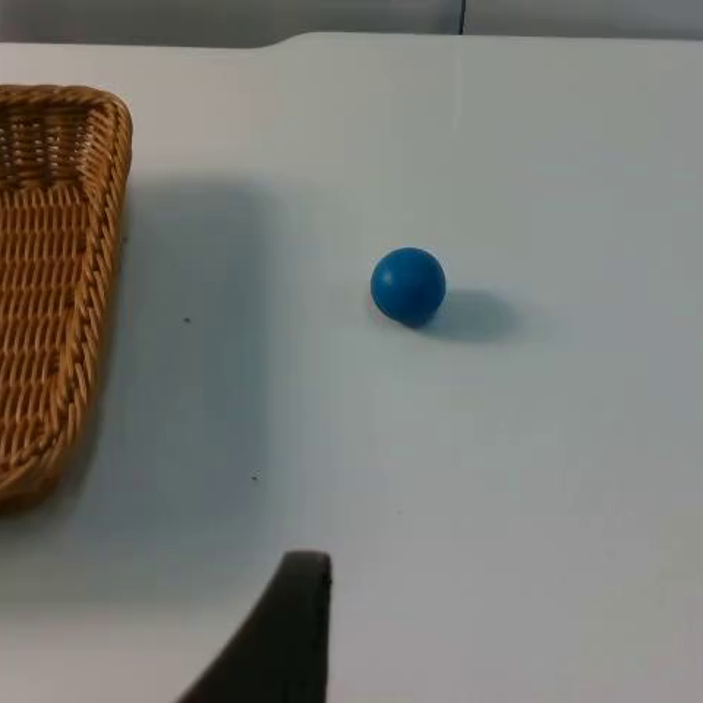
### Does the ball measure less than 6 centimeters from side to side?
yes

